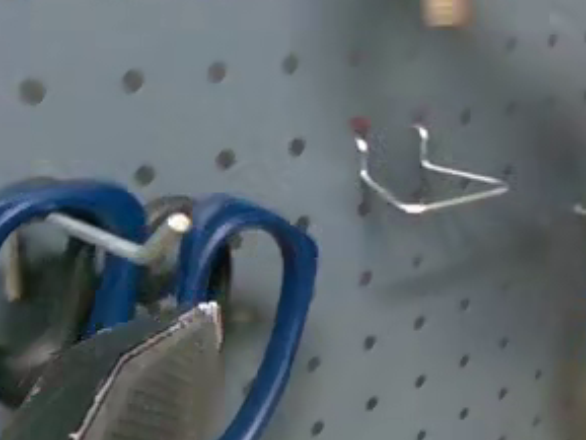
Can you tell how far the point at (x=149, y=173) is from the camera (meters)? 0.216 m.
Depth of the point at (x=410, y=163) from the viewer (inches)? 10.4 in.
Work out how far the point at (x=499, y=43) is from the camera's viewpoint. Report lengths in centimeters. 27.6 cm.
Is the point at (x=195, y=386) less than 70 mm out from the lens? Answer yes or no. No.
